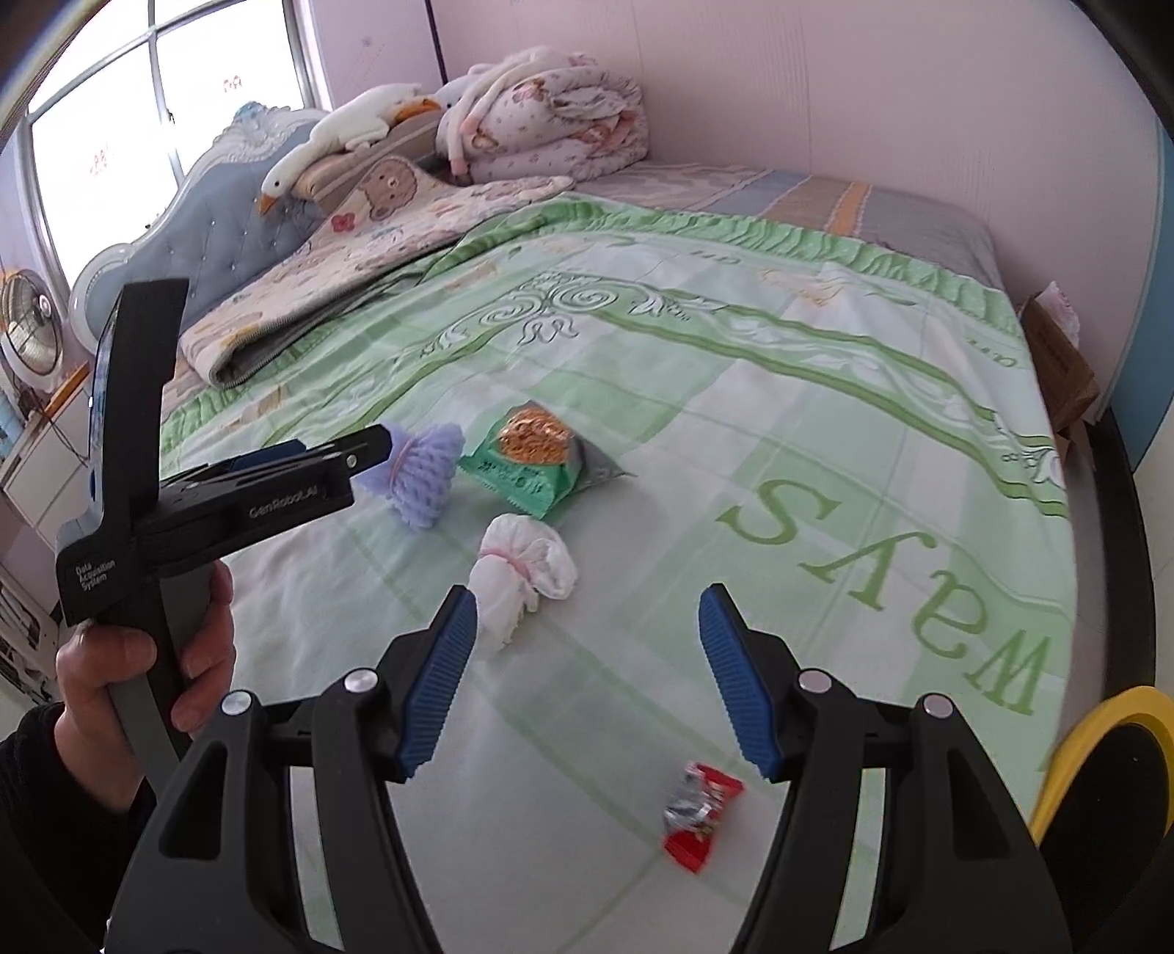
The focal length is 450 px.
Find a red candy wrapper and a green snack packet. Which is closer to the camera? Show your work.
Red candy wrapper: at (703, 796), depth ≈ 12.4 cm
Green snack packet: at (532, 459), depth ≈ 23.8 cm
Compare the depths: 12.4 < 23.8
Closer to the camera: red candy wrapper
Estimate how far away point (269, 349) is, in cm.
53.8
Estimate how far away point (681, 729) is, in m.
0.159
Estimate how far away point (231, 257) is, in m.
1.192
